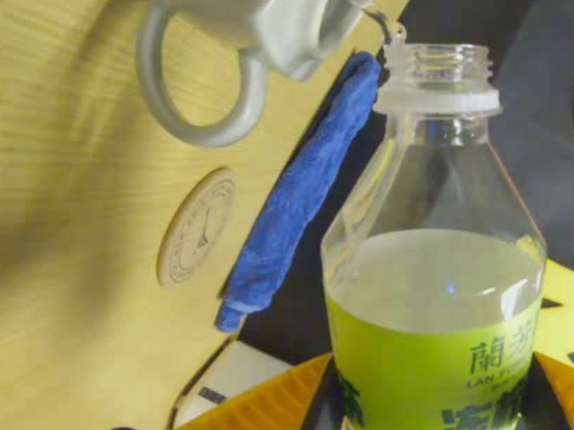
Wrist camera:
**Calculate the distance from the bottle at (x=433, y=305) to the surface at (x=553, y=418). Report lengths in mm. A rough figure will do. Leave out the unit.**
51

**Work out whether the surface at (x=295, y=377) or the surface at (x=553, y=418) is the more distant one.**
surface at (x=295, y=377)

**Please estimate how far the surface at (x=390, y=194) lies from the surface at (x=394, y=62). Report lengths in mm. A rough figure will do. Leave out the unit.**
37

